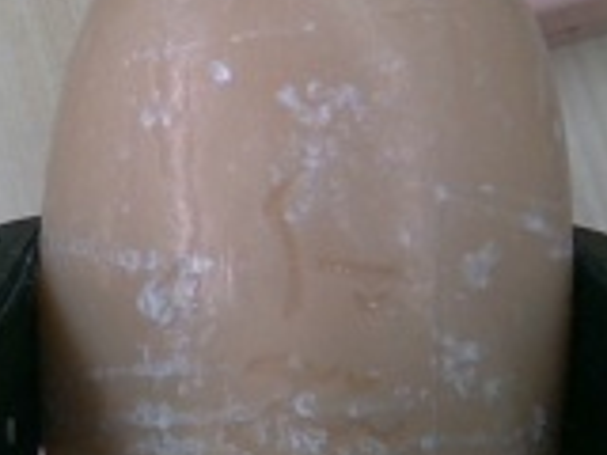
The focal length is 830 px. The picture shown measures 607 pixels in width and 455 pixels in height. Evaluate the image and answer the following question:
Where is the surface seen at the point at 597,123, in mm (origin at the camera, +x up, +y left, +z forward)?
(24, -66, 194)

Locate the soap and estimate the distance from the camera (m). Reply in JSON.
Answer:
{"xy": [301, 309], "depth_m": 0.071}

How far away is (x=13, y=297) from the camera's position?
76 millimetres

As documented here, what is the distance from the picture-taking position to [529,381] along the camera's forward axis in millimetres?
80

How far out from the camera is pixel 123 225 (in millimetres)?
73

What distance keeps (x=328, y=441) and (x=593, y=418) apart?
1.18 inches

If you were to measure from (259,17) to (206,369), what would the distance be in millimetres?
31

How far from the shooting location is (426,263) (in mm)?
73

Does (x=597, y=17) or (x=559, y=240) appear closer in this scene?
(x=559, y=240)

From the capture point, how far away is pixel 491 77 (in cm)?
7.8

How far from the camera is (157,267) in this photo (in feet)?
0.235

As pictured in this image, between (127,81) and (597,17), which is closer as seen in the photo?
(127,81)

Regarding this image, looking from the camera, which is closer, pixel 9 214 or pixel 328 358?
pixel 328 358

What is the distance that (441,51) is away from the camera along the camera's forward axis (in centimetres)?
7.5

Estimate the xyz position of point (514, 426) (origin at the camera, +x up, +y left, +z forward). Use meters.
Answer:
(-0.018, -0.019, 0.079)

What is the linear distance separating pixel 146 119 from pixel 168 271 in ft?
0.045

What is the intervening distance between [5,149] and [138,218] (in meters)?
0.116

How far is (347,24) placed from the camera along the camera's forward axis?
0.238 feet
